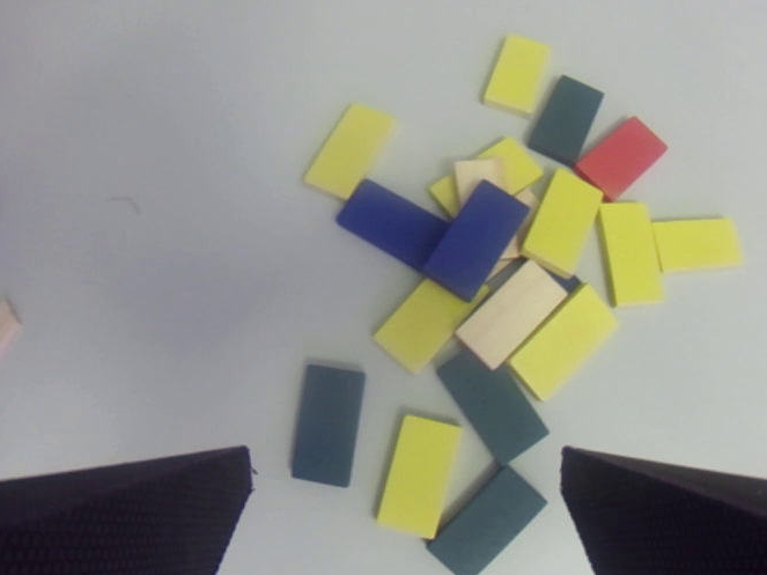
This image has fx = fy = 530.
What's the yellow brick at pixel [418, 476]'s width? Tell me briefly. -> Something like 0.8 inches.
